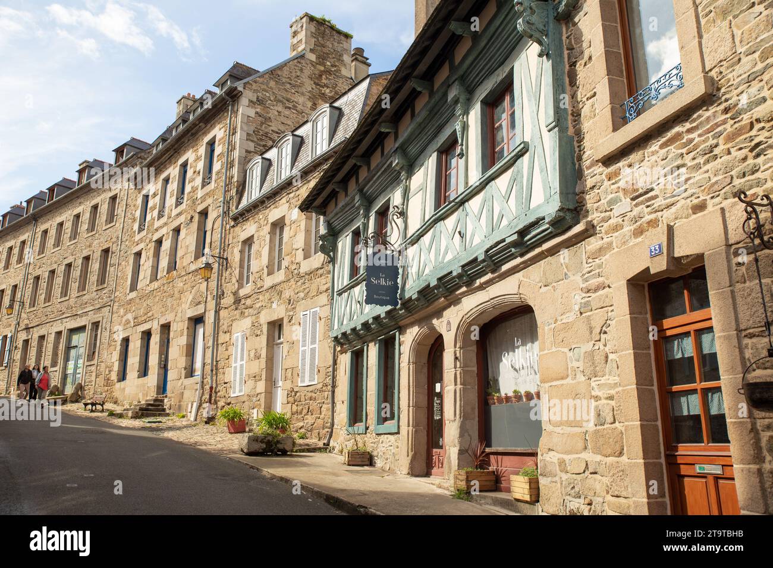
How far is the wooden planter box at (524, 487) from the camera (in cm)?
580.1
